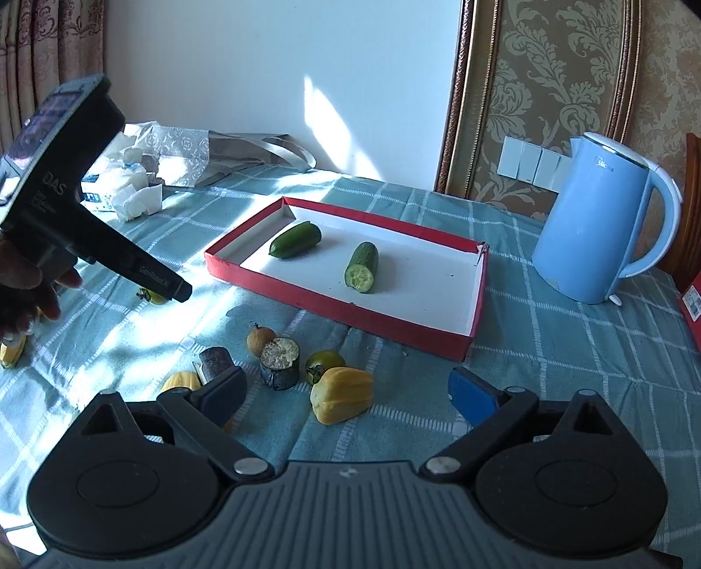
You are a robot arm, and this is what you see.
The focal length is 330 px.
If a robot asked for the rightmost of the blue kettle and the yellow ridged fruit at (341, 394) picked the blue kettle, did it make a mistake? no
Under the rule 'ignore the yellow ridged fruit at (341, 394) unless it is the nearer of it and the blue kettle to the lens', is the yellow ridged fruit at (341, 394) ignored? no
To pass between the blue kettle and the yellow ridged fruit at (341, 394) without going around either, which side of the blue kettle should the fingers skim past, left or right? left
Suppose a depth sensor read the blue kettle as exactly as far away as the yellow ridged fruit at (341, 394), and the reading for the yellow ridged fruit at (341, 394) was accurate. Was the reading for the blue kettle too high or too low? too low
